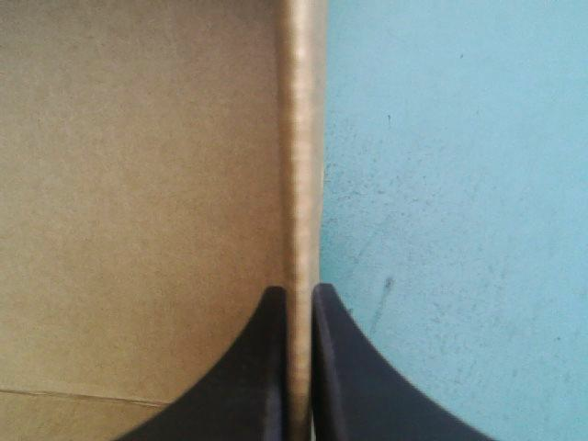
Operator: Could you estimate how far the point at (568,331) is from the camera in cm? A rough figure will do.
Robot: Roughly 35 centimetres.
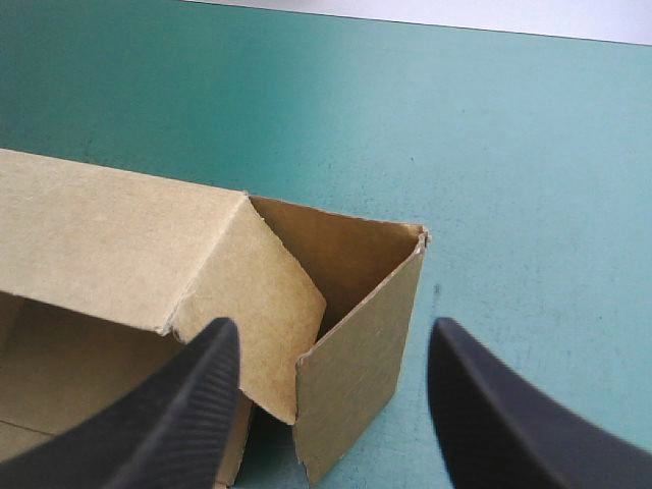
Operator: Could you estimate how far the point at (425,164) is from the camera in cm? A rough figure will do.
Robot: Roughly 51 centimetres.
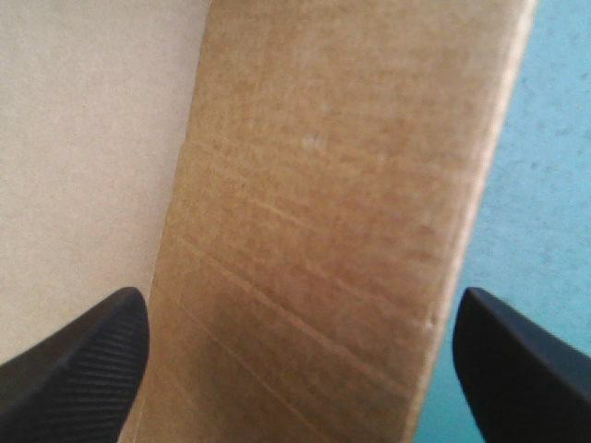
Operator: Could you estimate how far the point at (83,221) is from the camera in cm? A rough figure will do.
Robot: Roughly 18 centimetres.
